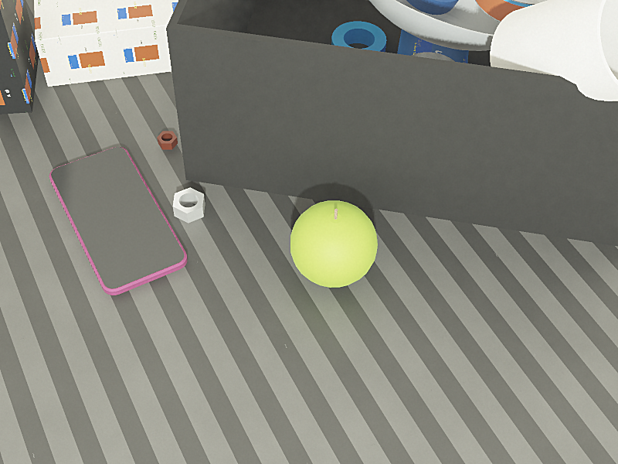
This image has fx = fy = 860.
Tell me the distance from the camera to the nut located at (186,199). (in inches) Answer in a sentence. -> From where the picture was taken, the nut located at (186,199) is about 29.9 inches away.
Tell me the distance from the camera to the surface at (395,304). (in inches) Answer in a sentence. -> From where the picture was taken, the surface at (395,304) is about 27.6 inches away.
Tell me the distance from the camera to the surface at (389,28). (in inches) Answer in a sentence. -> From where the picture was taken, the surface at (389,28) is about 36.2 inches away.
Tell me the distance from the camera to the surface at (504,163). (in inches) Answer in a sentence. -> From where the picture was taken, the surface at (504,163) is about 27.3 inches away.
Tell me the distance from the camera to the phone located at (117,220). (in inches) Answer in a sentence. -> From where the picture was taken, the phone located at (117,220) is about 29.1 inches away.
